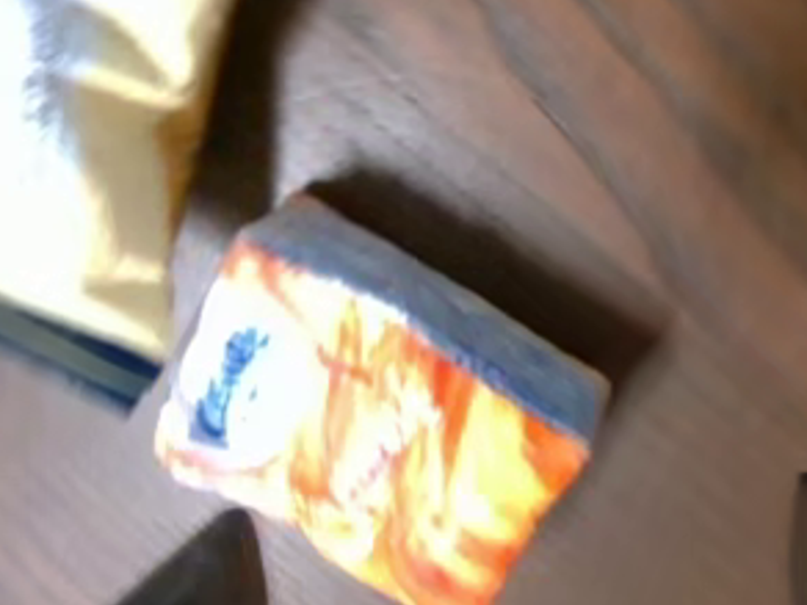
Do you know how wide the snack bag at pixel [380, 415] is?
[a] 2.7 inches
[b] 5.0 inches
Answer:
a
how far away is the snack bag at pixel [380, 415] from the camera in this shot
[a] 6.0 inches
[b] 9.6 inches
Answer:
a
